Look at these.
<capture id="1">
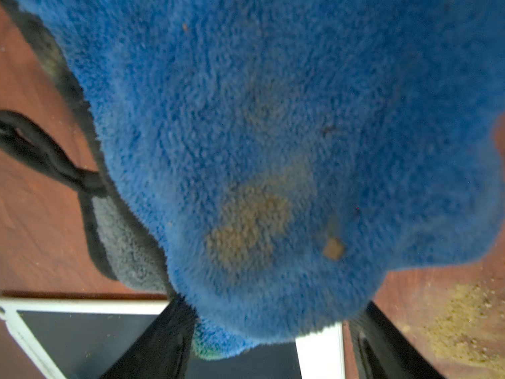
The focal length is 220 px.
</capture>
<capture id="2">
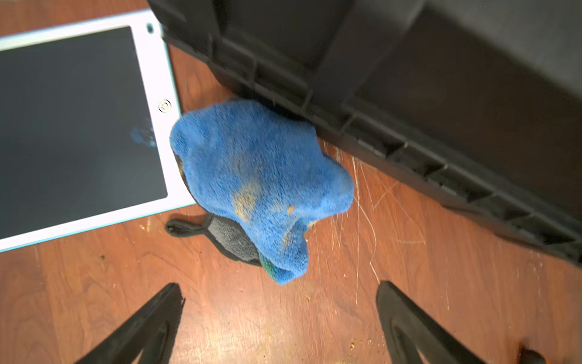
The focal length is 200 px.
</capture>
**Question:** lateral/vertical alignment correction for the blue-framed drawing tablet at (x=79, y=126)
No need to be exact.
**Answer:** 8 inches to the left and 2 inches up.

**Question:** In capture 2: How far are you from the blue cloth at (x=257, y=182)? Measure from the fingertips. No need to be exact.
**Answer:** Estimated at 3 inches.

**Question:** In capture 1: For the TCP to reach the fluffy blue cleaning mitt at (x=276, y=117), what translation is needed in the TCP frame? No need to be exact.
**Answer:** 0 inches to the left, 3 inches up and 0 inches forward, relative to the hand.

